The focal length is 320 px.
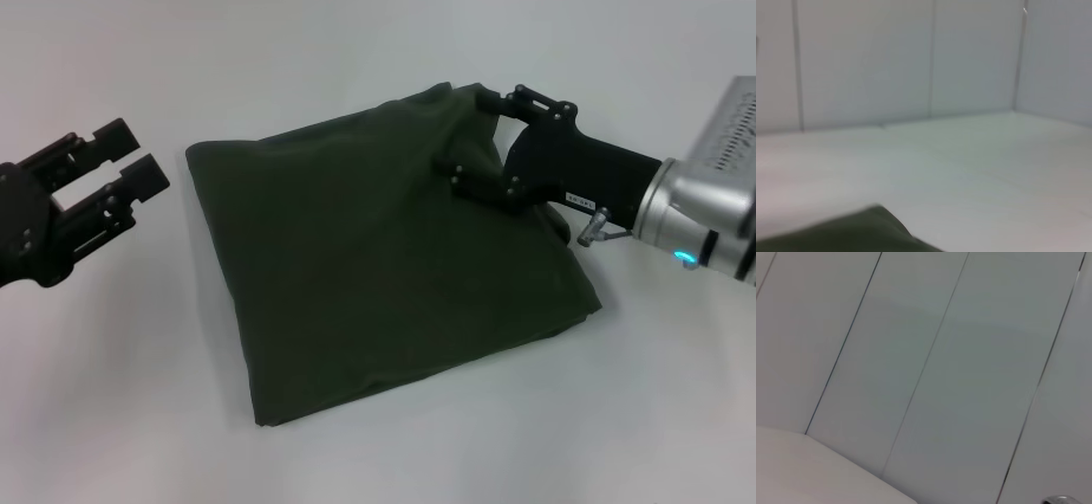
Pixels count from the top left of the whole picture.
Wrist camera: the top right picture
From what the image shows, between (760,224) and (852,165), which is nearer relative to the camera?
(760,224)

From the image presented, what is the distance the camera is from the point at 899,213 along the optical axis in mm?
394

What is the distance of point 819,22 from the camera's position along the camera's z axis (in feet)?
2.393

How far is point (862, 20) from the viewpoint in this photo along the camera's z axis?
78.6 cm

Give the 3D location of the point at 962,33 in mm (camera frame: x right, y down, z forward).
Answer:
(108, -286, 977)

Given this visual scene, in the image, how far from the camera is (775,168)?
0.519 meters

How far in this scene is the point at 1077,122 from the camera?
99.5cm

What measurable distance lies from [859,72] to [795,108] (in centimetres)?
17.9

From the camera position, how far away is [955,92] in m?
1.018

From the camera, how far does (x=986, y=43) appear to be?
1.039m

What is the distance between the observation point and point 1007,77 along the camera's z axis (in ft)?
3.704

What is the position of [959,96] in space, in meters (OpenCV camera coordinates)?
(0.105, -0.100, 1.031)

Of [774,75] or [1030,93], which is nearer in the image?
[774,75]

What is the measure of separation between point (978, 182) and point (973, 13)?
647mm

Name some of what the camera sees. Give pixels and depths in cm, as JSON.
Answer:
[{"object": "shirt", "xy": [856, 233], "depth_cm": 33.3}]

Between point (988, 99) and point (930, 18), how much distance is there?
1.172 feet

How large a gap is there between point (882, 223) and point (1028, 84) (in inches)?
35.01

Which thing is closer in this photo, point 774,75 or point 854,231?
point 854,231
